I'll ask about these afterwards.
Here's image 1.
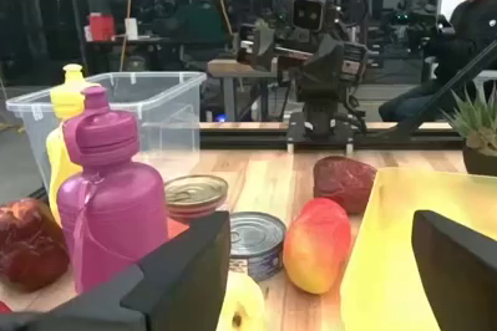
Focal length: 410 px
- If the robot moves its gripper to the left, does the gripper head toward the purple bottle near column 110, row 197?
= Yes
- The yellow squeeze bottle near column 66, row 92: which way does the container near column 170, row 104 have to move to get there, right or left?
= left
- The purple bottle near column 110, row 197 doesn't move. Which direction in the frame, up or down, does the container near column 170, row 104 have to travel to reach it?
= down
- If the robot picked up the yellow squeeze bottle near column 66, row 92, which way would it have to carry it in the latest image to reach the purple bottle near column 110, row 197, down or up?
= down
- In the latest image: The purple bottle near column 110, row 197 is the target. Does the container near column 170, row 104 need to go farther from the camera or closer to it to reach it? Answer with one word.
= closer
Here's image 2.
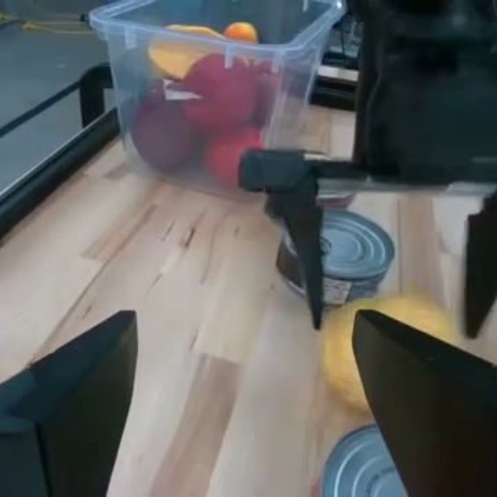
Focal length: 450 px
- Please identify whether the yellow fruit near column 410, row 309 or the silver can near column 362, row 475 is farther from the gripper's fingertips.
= yellow fruit
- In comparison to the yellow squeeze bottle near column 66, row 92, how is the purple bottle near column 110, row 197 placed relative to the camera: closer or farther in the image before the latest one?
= closer
